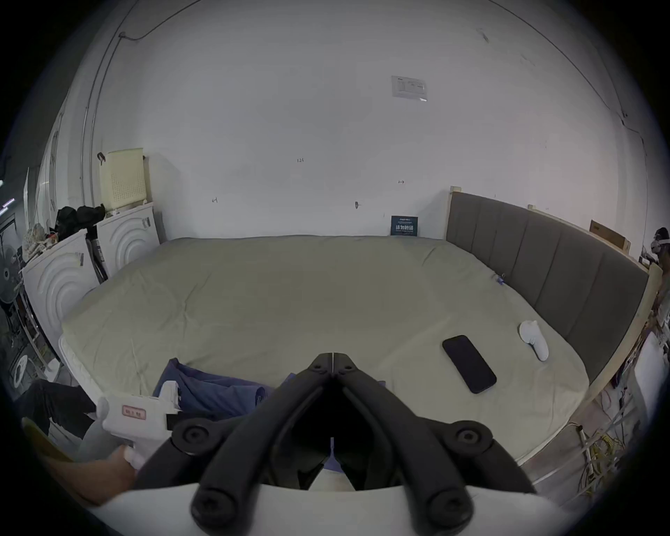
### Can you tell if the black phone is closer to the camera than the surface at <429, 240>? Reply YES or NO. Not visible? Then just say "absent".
YES

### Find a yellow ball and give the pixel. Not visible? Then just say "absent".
absent

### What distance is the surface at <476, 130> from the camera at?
88.9cm

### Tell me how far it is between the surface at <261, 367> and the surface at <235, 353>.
7.6cm

